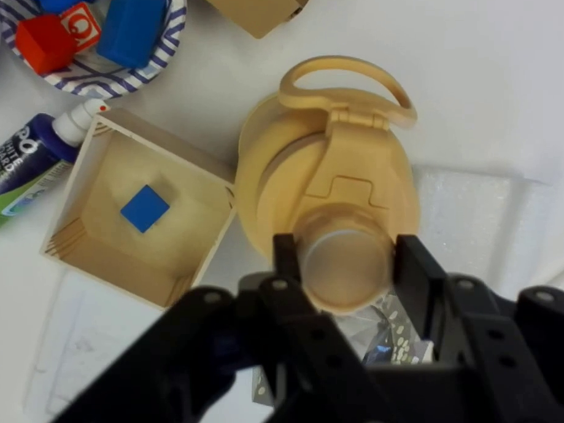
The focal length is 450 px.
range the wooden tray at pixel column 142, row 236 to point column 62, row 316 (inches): 4.8
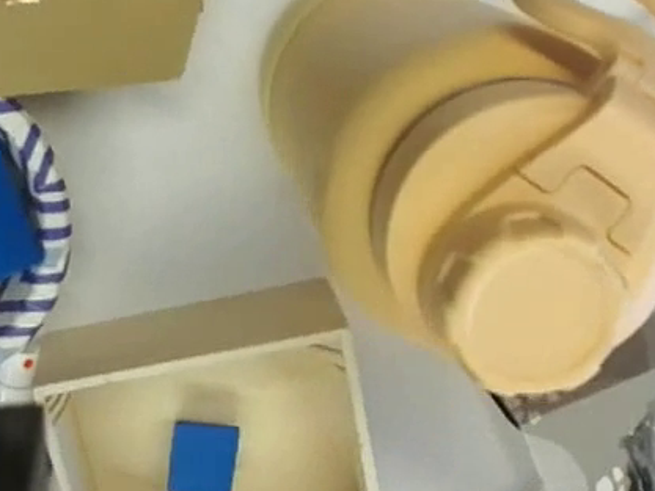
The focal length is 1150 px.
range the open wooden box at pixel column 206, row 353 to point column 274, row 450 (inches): 3.8
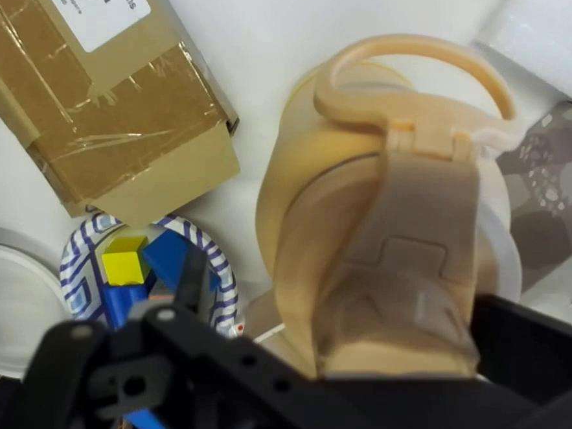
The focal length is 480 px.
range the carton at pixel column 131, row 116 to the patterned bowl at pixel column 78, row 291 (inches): 6.7
